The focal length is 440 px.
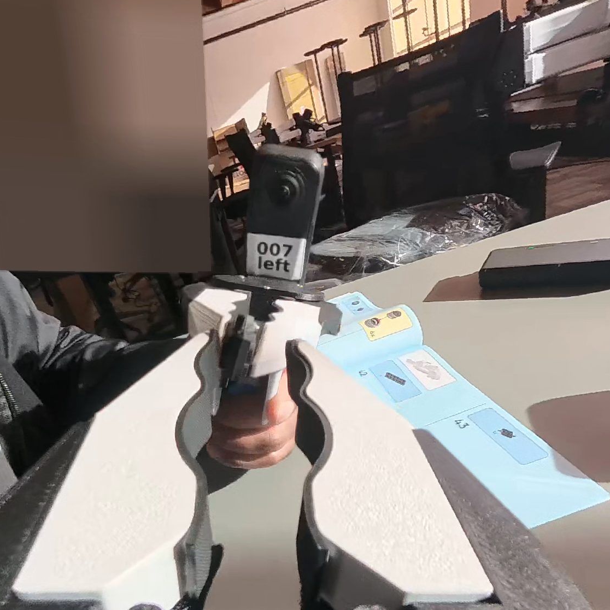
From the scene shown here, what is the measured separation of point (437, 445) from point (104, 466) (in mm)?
67

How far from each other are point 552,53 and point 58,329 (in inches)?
47.19

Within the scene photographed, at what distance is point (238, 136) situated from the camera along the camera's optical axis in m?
3.396

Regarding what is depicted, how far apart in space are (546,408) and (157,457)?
0.288 metres

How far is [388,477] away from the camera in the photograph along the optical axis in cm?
8.1

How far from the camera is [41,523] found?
63 millimetres

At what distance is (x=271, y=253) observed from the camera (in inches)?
12.06

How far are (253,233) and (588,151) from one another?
1212 mm

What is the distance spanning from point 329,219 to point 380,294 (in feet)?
4.529

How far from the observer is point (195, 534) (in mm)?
66

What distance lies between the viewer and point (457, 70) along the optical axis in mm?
1333

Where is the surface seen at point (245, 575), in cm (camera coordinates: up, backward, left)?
(-15.3, -22.5, 3.4)

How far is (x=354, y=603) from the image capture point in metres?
0.064

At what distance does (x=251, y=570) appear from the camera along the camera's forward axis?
0.744 feet

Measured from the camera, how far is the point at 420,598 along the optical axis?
59mm

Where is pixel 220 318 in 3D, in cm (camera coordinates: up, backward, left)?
(-0.7, -18.4, 3.6)

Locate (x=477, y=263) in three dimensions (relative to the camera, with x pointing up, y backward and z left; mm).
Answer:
(41, -546, -193)
